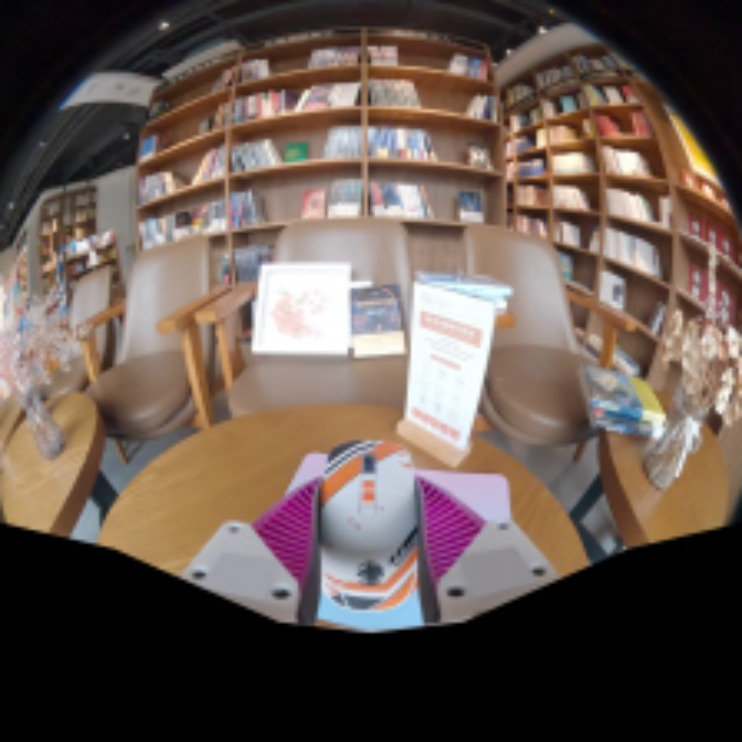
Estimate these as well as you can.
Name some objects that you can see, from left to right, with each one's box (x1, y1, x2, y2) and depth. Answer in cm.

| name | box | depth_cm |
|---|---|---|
| brown leather chair | [86, 238, 229, 441] | 65.9 |
| round wooden side table | [99, 404, 590, 576] | 33.7 |
| brown leather chair | [195, 219, 411, 417] | 88.0 |
| white framed picture | [252, 262, 351, 354] | 83.5 |
| dark book | [351, 285, 404, 358] | 82.9 |
| white menu sign | [404, 282, 497, 450] | 30.3 |
| dark book | [457, 192, 484, 222] | 158.1 |
| brown leather chair | [464, 225, 636, 447] | 66.4 |

